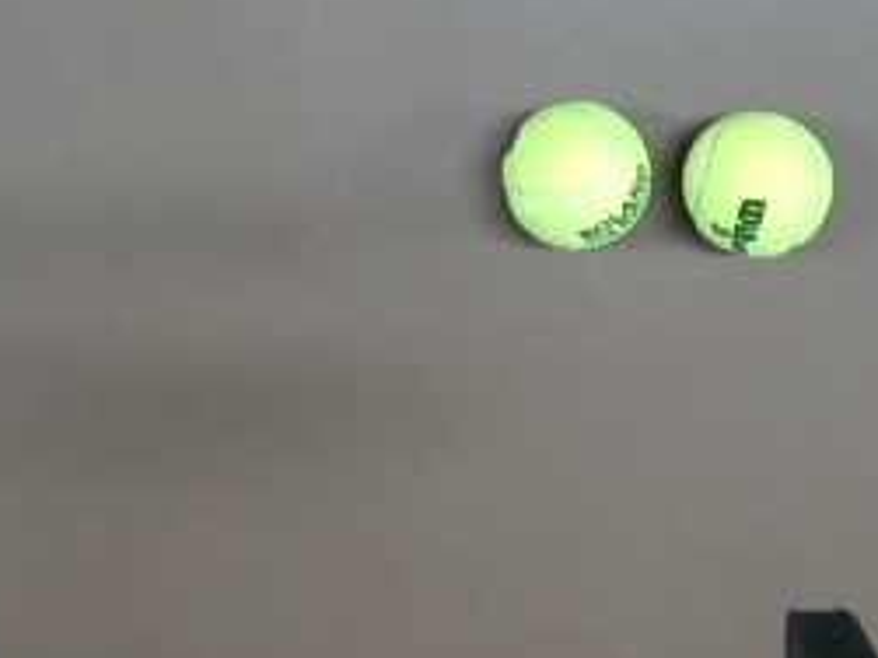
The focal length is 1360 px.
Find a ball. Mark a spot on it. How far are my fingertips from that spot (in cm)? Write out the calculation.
Where the fingertips would meet: at (388, 638), depth ≈ 16.4 cm
Ball: at (575, 173), depth ≈ 59.1 cm
Ahead = object depth - fingertip depth = 59.1 - 16.4 = 42.7 cm
Right of the fingertips ≈ 5.3 cm
Down from the fingertips ≈ -4.8 cm
Straight-line distance = √(ahead² + right² + down²) = √(42.7² + 5.3² + (-4.8)²) = 43.3 cm
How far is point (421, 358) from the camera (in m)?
0.663
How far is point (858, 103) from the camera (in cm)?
65.0
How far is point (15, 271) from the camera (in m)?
0.657
